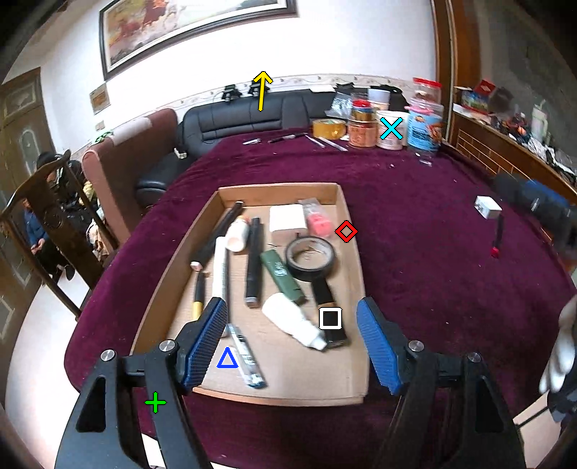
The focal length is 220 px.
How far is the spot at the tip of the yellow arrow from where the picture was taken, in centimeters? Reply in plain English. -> The camera is 132.6 centimeters from the spot at the tip of the yellow arrow.
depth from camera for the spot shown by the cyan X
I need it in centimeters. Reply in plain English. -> It's roughly 49.2 centimeters from the lens.
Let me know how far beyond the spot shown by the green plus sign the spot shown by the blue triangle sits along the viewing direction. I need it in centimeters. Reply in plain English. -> Something like 13.7 centimeters.
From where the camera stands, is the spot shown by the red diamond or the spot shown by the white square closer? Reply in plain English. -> The spot shown by the white square, by the look of it.
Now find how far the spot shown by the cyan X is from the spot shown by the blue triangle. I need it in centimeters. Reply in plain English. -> Around 61.6 centimeters.
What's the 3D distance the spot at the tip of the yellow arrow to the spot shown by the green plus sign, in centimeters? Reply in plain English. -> roughly 187.7 centimeters
